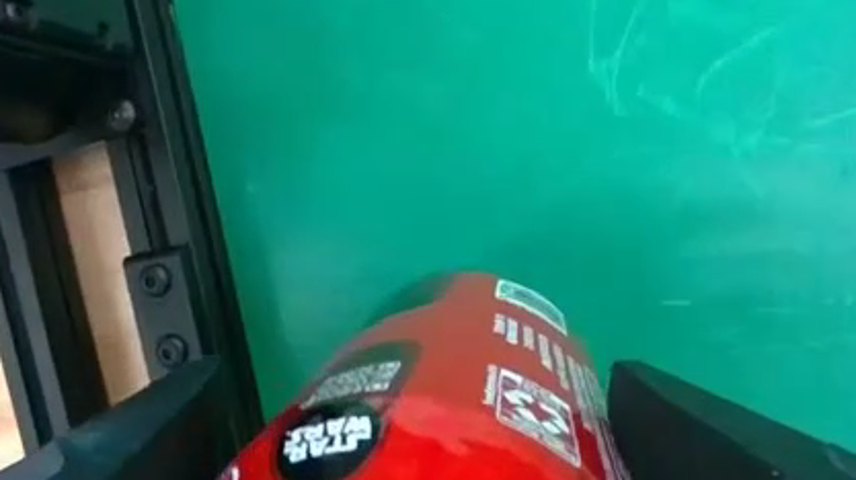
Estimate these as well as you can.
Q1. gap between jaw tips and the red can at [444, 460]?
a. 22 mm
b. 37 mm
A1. b

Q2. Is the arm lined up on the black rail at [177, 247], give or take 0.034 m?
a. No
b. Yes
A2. a

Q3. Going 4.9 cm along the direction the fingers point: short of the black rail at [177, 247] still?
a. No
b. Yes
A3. b

